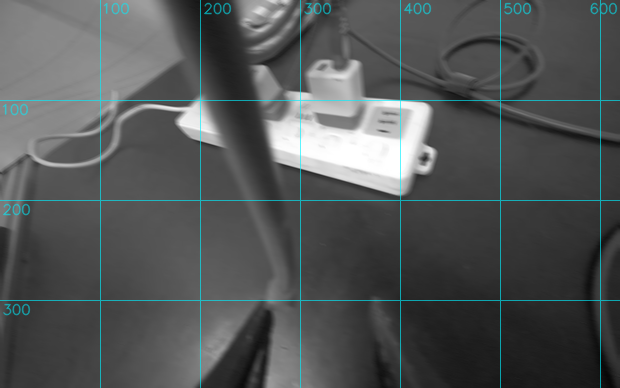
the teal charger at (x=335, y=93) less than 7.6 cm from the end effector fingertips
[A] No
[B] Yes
[A] No

